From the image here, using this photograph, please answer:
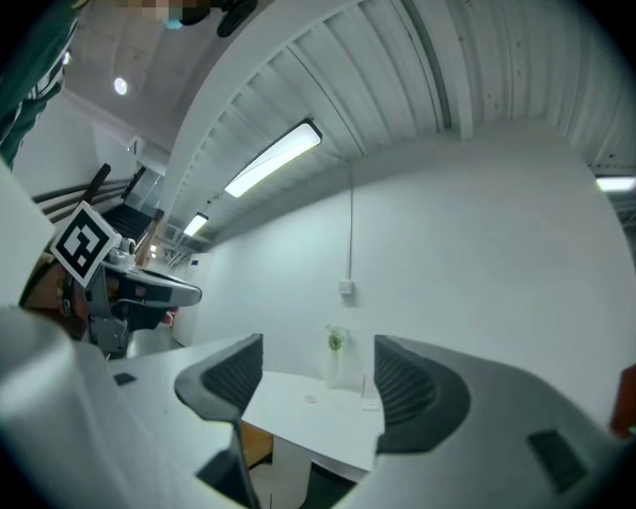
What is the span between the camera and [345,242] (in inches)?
45.37

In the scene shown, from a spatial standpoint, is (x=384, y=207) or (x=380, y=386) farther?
(x=384, y=207)

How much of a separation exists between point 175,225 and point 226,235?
4.882 feet

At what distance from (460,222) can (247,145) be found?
190.4 cm

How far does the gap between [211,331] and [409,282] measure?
8.327 feet

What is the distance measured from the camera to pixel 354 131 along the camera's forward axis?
3.886 feet

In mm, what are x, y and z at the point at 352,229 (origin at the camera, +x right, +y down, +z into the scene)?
(253, -179, 1151)

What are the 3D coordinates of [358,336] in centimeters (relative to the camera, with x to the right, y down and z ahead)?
(22.9, 47.3, 85.1)

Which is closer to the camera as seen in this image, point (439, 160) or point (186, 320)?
point (439, 160)

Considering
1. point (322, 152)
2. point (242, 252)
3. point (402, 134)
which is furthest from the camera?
point (242, 252)

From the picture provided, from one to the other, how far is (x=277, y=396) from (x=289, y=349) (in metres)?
0.536

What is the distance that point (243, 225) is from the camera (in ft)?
8.093

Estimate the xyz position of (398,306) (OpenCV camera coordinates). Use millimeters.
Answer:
(430, 280, 785)

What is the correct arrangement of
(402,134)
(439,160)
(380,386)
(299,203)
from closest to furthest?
1. (380,386)
2. (439,160)
3. (402,134)
4. (299,203)

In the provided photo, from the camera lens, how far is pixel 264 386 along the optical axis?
63.7cm

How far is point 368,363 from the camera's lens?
0.756 meters

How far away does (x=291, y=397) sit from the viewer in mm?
575

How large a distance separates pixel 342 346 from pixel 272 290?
2.717 ft

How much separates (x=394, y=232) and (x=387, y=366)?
3.255 ft

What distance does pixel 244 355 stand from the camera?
0.282 feet

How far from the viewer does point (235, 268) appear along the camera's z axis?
2098 millimetres

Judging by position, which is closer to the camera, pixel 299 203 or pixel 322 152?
pixel 322 152

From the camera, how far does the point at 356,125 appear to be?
1136mm
